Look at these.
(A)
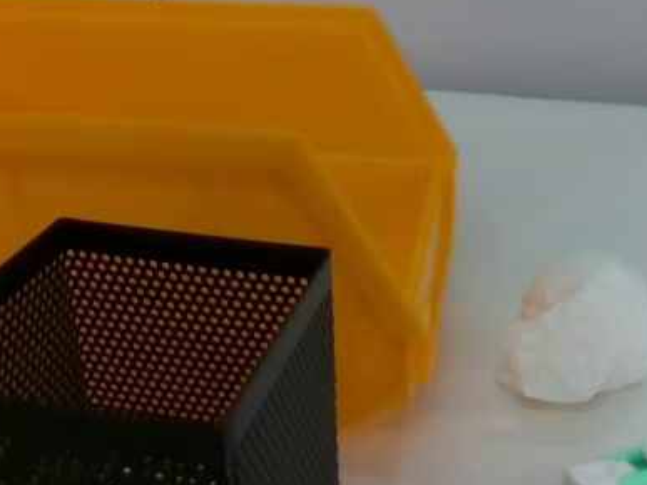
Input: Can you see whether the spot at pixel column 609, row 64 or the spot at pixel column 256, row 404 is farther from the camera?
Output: spot at pixel column 609, row 64
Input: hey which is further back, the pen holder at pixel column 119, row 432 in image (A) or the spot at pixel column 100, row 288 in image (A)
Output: spot at pixel column 100, row 288 in image (A)
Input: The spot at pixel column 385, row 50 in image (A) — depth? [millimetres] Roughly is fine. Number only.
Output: 402
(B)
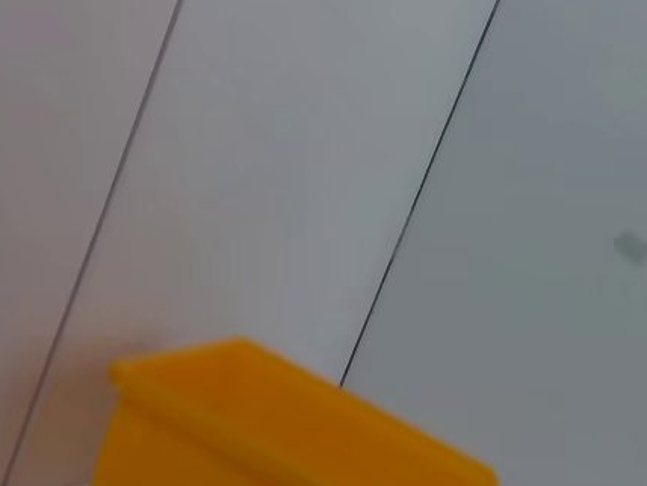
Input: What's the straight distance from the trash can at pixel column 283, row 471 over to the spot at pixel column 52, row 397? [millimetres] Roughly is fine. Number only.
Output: 158
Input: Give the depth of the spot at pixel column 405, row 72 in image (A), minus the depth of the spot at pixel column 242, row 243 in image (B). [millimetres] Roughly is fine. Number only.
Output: -214
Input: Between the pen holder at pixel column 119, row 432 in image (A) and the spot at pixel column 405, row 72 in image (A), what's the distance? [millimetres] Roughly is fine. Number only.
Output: 250
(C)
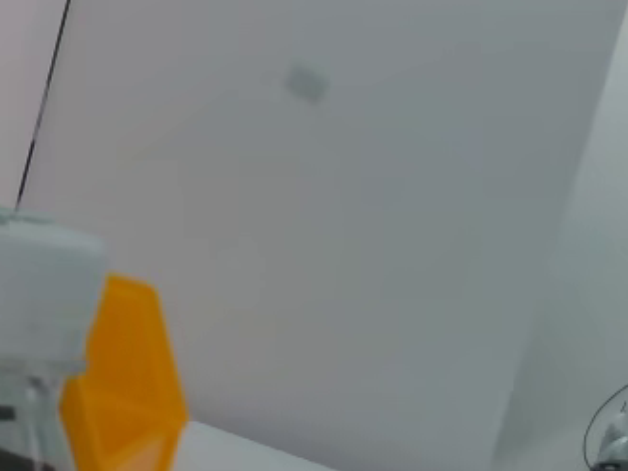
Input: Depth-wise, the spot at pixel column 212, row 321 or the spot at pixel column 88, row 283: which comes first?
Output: spot at pixel column 88, row 283
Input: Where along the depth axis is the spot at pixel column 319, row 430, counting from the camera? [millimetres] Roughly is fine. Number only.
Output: 866
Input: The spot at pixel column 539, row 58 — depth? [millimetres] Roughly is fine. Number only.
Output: 827
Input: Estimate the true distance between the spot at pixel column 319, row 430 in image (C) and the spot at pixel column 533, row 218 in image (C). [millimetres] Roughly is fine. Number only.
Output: 219
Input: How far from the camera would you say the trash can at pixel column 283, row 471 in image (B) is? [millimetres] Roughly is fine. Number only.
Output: 446
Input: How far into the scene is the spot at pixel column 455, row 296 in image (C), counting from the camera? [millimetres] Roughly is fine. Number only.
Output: 845
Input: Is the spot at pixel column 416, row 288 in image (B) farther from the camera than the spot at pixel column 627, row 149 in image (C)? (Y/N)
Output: N
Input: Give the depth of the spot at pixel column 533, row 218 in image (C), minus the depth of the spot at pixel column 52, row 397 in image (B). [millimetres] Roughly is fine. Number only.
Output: 305
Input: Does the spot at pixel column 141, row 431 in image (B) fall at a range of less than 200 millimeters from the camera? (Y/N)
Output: N
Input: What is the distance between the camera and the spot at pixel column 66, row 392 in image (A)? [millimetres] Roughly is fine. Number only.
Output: 270
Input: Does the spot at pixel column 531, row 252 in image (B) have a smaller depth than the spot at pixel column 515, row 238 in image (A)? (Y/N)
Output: N
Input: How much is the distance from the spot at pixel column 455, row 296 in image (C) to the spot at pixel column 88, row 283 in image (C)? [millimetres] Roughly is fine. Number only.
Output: 695
